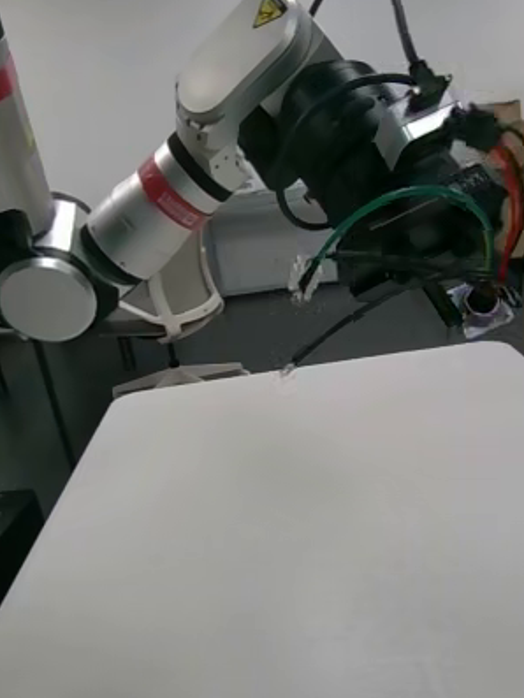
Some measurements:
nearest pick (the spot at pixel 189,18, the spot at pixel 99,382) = the spot at pixel 99,382
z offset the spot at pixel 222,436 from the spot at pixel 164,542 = 27.4 centimeters
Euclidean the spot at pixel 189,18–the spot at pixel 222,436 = 484.6 centimeters
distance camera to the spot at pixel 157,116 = 530.9 centimeters
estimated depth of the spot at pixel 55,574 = 72.2 centimeters
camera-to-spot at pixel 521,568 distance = 59.7 centimeters
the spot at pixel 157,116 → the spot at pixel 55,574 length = 499.7 centimeters
